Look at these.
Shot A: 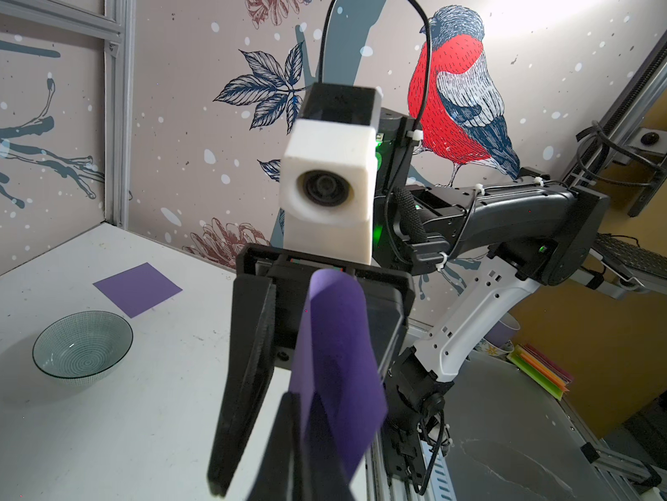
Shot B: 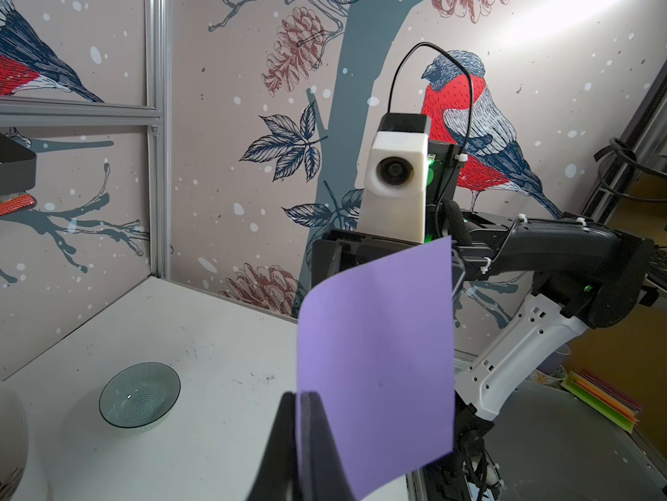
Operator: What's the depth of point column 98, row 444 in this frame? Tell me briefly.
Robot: Maybe 0.40m.
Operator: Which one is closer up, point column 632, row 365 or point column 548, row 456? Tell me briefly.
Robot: Point column 548, row 456 is closest.
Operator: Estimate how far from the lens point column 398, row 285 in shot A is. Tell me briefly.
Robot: About 0.16m from the camera.
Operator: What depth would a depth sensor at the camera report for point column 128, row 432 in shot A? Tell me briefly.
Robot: It's about 0.36m away.
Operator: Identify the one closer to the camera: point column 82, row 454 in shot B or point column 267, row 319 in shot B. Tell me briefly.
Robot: That's point column 82, row 454 in shot B.
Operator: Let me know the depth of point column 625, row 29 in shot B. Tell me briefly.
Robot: Estimated at 0.56m.
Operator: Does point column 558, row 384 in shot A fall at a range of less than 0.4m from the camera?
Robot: No
